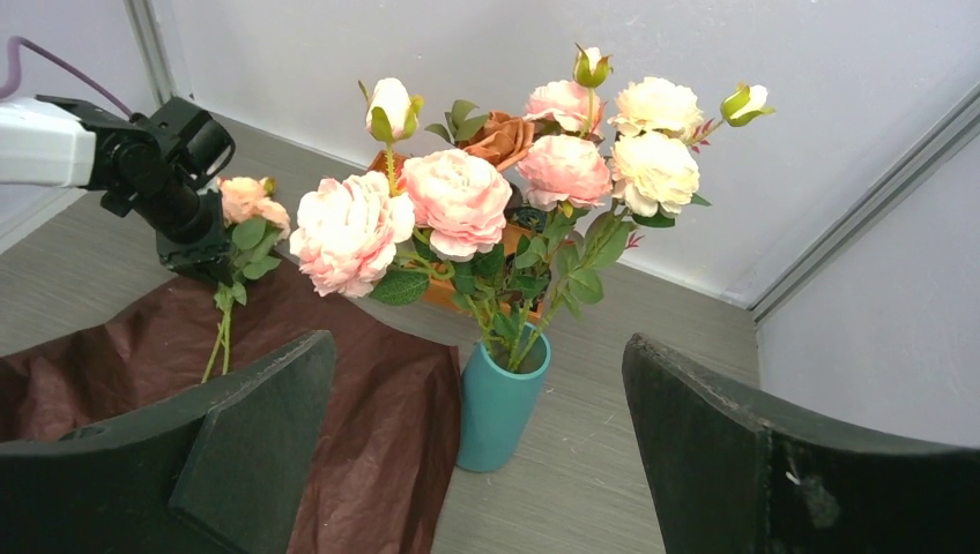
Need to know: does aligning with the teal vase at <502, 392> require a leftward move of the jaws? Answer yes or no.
no
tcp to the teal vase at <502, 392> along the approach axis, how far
It's 14.7 centimeters.
